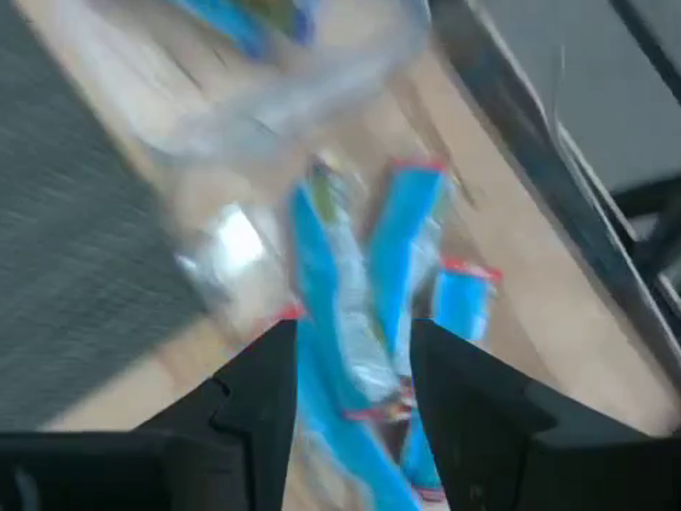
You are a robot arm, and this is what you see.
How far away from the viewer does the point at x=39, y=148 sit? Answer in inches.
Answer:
8.4in
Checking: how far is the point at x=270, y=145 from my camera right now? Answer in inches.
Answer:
9.8in
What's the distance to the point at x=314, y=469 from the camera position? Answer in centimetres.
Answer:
24.0cm
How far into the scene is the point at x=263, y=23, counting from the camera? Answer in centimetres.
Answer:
25.2cm
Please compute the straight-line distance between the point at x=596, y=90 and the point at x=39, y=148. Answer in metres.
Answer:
0.343m
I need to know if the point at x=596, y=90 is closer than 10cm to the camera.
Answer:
Nope
